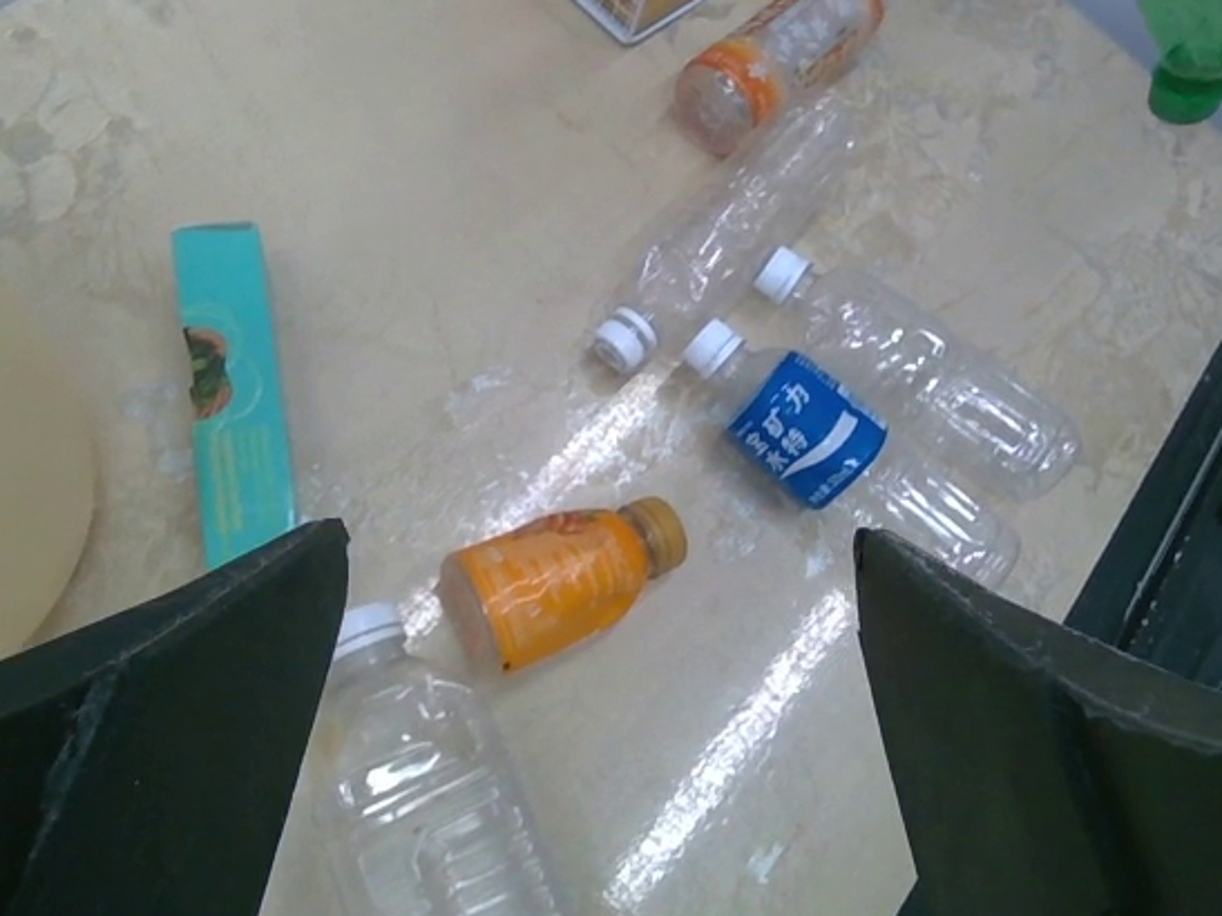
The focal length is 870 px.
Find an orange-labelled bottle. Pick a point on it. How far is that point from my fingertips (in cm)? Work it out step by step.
Where the fingertips would meet: at (596, 544), depth: about 14.8 cm
Orange-labelled bottle: at (548, 584), depth: about 39.5 cm
Forward = object depth - fingertip depth = 39.5 - 14.8 = 24.7 cm
Right of the fingertips: about -3.5 cm
Down from the fingertips: about 5.9 cm
Total distance = sqrt(forward^2 + right^2 + down^2) = sqrt(24.7^2 + (-3.5)^2 + 5.9^2) = 25.6 cm
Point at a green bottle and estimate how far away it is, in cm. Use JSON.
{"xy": [1218, 1], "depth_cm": 32.2}
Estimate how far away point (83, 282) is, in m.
0.453
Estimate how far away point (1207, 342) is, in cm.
64.4
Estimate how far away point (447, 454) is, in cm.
46.8
